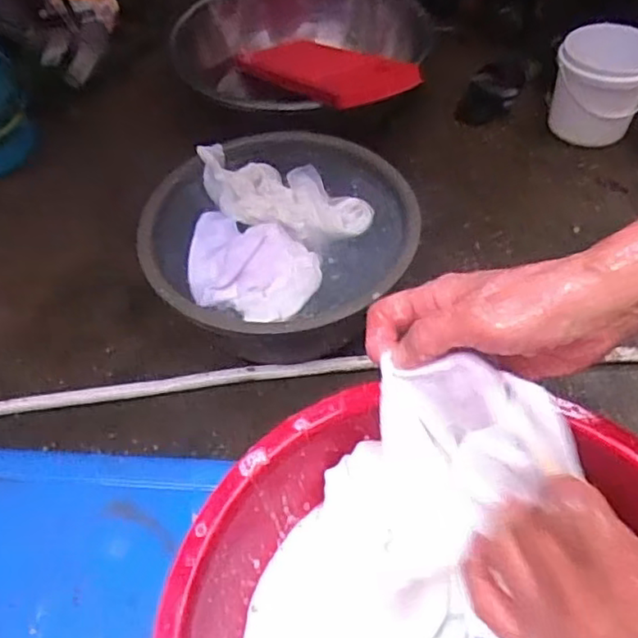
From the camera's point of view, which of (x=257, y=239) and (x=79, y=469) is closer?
(x=79, y=469)

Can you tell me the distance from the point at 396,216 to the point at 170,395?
1.705 ft

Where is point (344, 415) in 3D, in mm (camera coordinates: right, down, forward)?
(18, 69, 448)

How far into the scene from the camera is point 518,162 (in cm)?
145.2

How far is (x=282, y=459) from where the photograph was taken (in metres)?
0.43

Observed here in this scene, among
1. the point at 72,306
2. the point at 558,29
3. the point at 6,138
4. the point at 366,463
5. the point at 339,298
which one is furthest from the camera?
the point at 558,29

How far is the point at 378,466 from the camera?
1.446ft

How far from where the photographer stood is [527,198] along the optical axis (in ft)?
4.43

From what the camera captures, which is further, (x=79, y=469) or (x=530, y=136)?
(x=530, y=136)

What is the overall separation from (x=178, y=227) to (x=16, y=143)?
1.858 ft

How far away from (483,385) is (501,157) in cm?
124.0

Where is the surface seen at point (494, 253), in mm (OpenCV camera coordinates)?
(363, -135, 1312)

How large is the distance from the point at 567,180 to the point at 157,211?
0.86 m

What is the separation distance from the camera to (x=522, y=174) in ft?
4.66

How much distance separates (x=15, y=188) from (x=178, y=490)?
1192 millimetres

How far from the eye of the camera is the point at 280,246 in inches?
42.83

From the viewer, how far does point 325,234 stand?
113.7cm

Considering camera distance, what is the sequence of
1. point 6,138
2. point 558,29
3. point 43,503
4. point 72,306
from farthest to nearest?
1. point 558,29
2. point 6,138
3. point 72,306
4. point 43,503

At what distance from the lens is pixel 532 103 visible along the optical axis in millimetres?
1514

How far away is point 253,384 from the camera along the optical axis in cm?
113.5

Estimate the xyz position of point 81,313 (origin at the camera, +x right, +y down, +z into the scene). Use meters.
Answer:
(-0.463, -0.010, 1.206)

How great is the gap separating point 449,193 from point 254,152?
434 millimetres

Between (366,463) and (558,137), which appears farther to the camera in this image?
(558,137)
